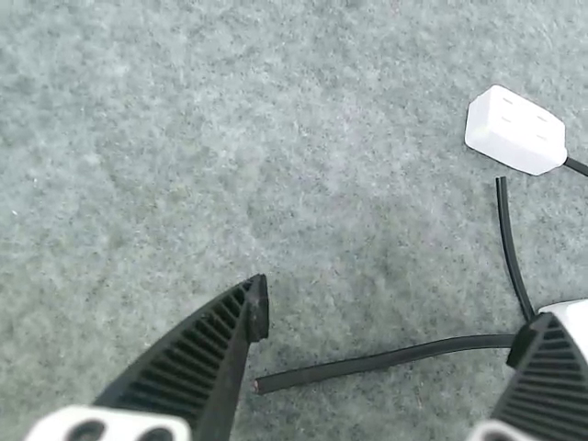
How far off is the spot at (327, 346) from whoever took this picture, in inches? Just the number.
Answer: 6.2
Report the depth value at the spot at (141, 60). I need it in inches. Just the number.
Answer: 6.8
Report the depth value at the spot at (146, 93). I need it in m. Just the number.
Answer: 0.169
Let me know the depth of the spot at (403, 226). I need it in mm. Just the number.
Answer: 186
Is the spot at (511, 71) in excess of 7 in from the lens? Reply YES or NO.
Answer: YES
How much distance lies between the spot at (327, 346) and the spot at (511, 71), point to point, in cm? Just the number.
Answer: 19.9
